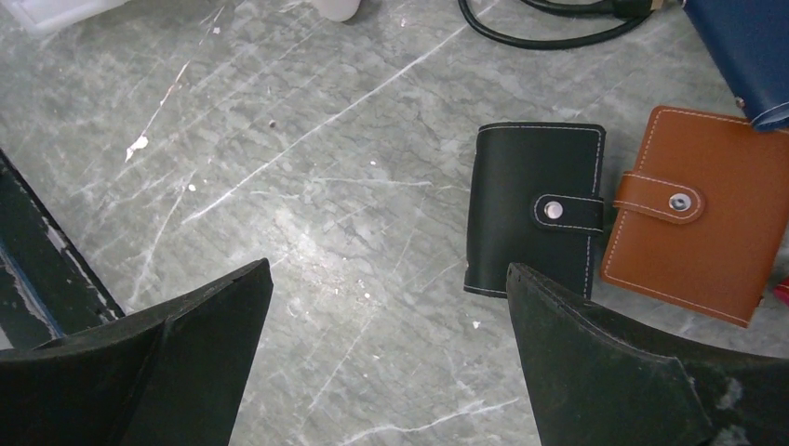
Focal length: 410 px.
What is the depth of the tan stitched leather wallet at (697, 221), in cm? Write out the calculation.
Actual size ≈ 10.3 cm
Opposite edges: (671, 302), (732, 117)
Apparent size = √((732 - 671)² + (302 - 117)²) = 195 px
Depth = focal length × actual size / apparent size = 410 × 10.3 / 195 = 21.7 cm
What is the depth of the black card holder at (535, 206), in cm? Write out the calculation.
Actual size ≈ 7.5 cm
Opposite edges: (469, 206), (602, 214)
Apparent size = √((602 - 469)² + (214 - 206)²) = 133 px
Depth = focal length × actual size / apparent size = 410 × 7.5 / 133 = 23.1 cm
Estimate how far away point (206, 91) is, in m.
0.356
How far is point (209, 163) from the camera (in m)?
0.348
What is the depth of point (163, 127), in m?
0.369
